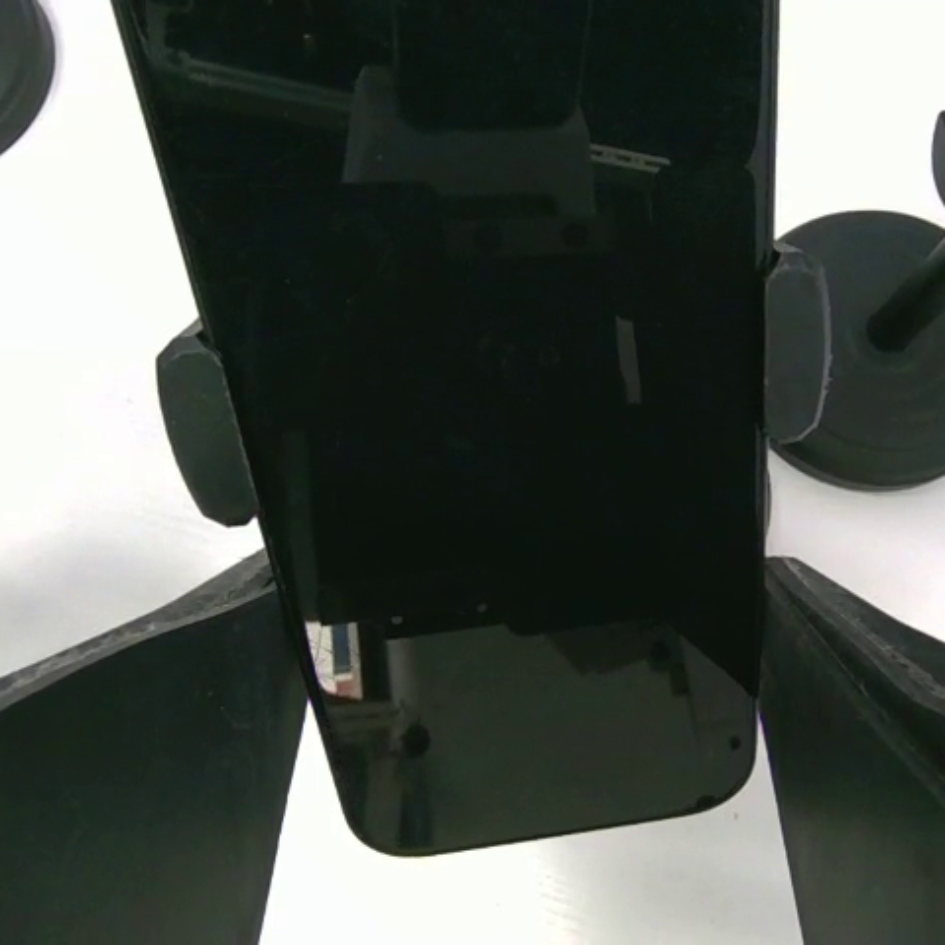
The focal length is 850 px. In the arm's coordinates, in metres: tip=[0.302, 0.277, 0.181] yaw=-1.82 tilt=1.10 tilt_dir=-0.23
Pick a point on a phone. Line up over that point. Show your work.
Phone: at (489, 355)
Going straight down, the gripper lands at: (534, 572)
Error right in the image ≈ -0.004 m
Error up in the image ≈ 0.023 m
Image right, in the arm's axes = (cos(yaw), sin(yaw)) = (cos(-1.82), sin(-1.82)) = (-0.247, -0.969)
Image up, in the arm's axes = (-sin(yaw), cos(yaw)) = (0.969, -0.247)
Move = error right * image right + error up * image up = -0.004 * (-0.247, -0.969) + 0.023 * (0.969, -0.247) = (0.023, -0.002) m
New position = tip + move = (0.302, 0.277) + (0.023, -0.002) = (0.325, 0.275) m
Length of the move = sqrt(0.023^2 + (-0.002)^2) = 0.023 m
Lined up to begin with (within 0.02 m)? 0.023 >= 0.02, so no
